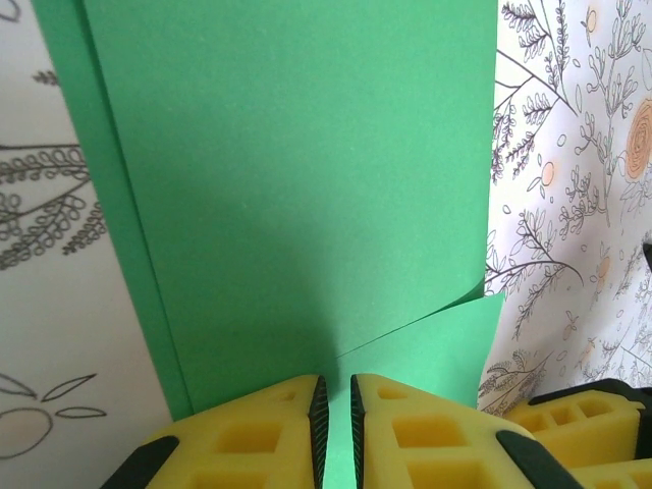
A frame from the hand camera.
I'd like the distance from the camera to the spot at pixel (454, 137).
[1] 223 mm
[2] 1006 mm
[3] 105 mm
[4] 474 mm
3
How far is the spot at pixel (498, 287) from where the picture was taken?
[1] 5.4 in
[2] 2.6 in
1
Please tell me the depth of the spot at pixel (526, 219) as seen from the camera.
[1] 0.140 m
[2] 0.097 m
1
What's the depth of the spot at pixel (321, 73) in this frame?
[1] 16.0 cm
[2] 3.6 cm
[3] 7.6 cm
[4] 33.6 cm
3
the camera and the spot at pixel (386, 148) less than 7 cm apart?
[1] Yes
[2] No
2
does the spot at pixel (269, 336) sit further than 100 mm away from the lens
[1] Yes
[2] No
2
